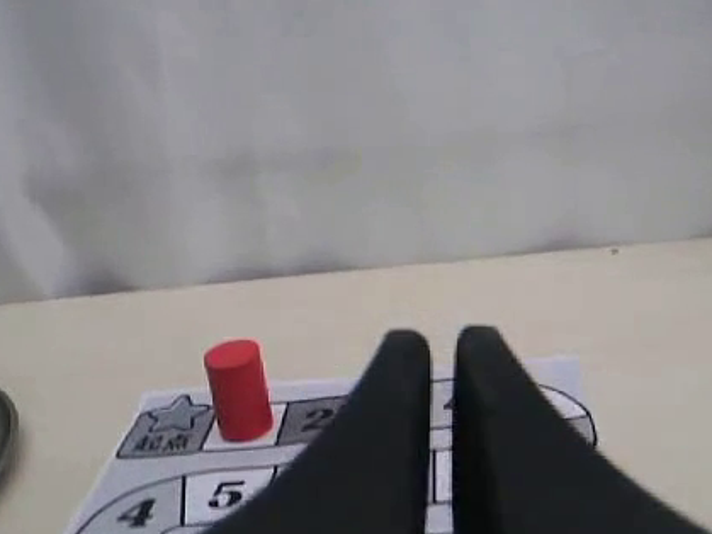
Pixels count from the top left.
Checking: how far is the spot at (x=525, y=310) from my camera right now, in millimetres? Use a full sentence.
The range from the camera to the spot at (x=525, y=310) is 639 mm.
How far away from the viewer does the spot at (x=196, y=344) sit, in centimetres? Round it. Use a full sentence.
Along the camera's viewing axis, the spot at (x=196, y=344) is 67 cm out.
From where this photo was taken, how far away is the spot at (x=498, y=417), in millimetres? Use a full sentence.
The camera sees the spot at (x=498, y=417) at a depth of 89 mm.
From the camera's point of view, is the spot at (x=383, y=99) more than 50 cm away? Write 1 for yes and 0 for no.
1
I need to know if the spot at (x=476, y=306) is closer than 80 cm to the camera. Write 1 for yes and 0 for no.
1
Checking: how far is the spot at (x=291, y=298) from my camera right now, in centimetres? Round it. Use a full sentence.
The distance between the lens and the spot at (x=291, y=298) is 72 cm.
